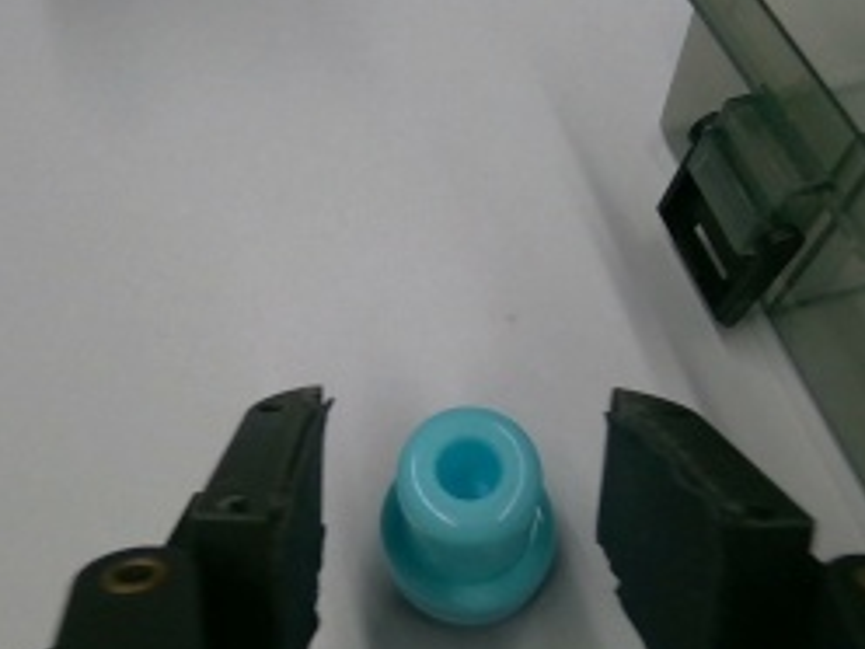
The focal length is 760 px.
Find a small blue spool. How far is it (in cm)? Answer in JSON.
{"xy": [465, 514], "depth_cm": 8.8}
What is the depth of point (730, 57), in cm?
12.0
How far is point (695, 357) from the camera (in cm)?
13.6
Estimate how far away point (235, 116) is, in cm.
17.0
